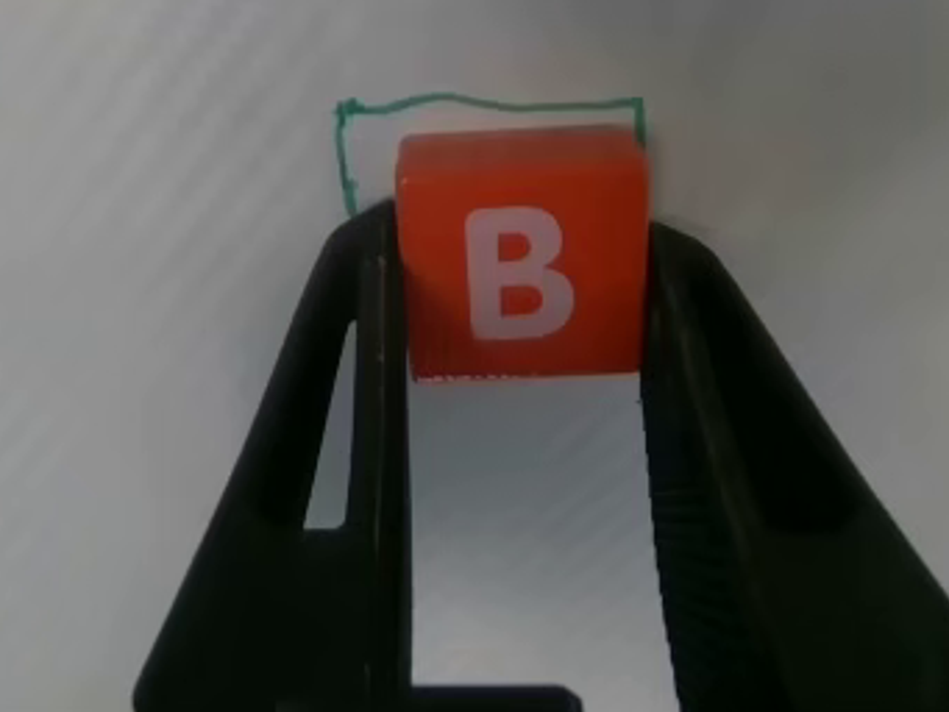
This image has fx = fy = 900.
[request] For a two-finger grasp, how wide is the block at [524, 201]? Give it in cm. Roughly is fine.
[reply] I'd say 3 cm.
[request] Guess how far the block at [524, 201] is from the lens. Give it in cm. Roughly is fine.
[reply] Maybe 11 cm.
